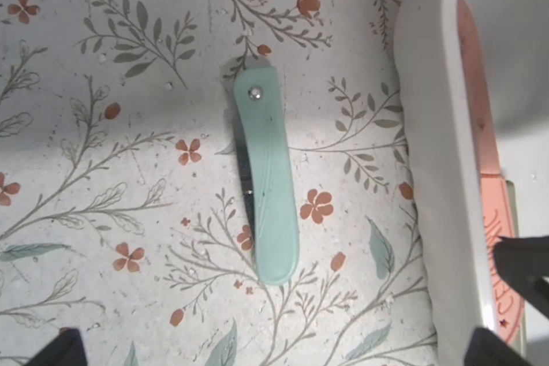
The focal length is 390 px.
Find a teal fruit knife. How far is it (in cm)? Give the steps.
Position in the image: (260, 129)
Edges: (250, 68), (280, 283)
Size in pixels = √((280 - 250)² + (283 - 68)²) = 217 px
Real size ≈ 9.5 cm
Depth = focal length · real size / size in pixels = 390 · 9.5 / 217 = 17.1 cm
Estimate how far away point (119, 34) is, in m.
0.18
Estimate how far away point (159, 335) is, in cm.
18.5
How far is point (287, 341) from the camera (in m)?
0.20
